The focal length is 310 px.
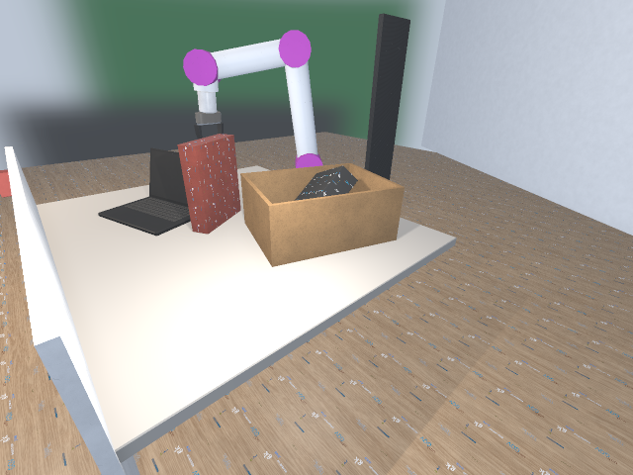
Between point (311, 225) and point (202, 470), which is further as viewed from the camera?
point (202, 470)

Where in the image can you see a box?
(210,180)

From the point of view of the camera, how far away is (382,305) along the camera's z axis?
168.0cm

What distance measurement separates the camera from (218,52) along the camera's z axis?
3.427ft

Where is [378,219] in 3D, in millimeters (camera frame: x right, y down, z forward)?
(178, -53, 900)

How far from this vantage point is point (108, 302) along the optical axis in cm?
67.5

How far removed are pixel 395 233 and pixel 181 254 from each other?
24.43 inches

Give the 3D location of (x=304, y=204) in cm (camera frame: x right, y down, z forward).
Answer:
(-3.1, -8.2, 77.6)

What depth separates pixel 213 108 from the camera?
1.12 m

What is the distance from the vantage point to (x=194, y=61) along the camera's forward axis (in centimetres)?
101.8

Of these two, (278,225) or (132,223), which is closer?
(278,225)

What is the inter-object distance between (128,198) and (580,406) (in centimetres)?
191.1

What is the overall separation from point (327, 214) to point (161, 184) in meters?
0.73

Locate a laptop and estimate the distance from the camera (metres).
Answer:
(160, 201), 1.183 metres

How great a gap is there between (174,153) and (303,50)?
575 millimetres

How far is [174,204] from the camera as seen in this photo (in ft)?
3.80

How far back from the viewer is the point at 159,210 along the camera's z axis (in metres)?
1.10

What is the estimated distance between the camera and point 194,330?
0.61m
